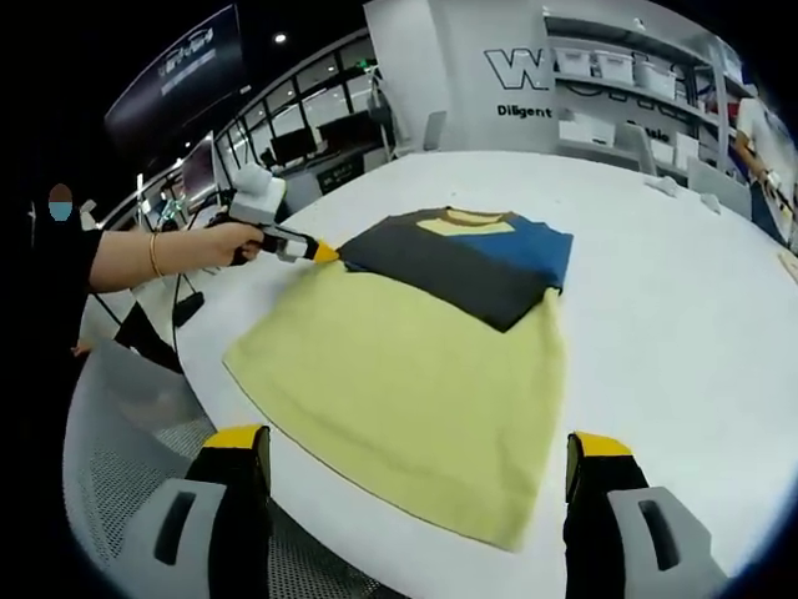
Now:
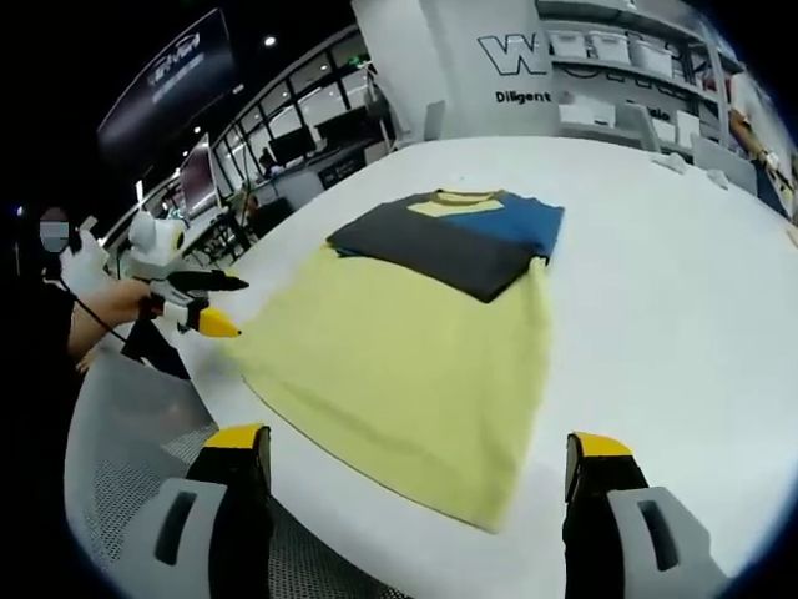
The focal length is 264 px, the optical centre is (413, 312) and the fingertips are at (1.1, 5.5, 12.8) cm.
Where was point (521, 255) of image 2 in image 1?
[535, 284]
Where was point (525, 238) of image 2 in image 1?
[538, 266]
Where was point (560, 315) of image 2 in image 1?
[572, 345]
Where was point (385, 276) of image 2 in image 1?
[396, 295]
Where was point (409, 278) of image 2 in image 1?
[421, 300]
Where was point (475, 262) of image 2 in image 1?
[489, 288]
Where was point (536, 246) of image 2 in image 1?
[550, 276]
